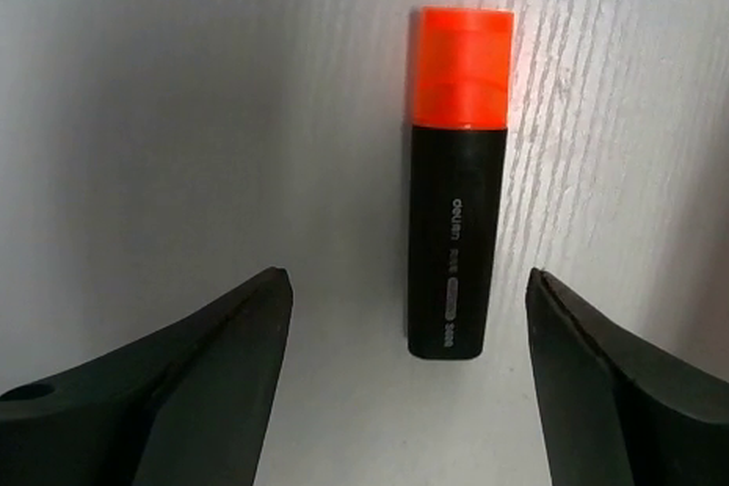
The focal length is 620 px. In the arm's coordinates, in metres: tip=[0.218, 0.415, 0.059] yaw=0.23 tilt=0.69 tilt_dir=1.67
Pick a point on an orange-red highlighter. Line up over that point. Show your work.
Orange-red highlighter: pixel (466, 44)
Spot straight below the gripper: (398, 239)
Gap right in the image ≈ 0.017 m
Gap up in the image ≈ 0.058 m
Image right, in the arm's axes = (cos(yaw), sin(yaw)) = (cos(0.23), sin(0.23)) = (0.974, 0.228)
Image up, in the arm's axes = (-sin(yaw), cos(yaw)) = (-0.228, 0.974)
Move = gap right × image right + gap up × image up = 0.017 × (0.974, 0.228) + 0.058 × (-0.228, 0.974) = (0.003, 0.060) m
Target = tip + move = (0.218, 0.415) + (0.003, 0.060) = (0.221, 0.475) m
Distance to move = √(0.003² + 0.060²) = 0.060 m
Lined up before moving (within 0.02 m)? 0.060 ≥ 0.02, so no
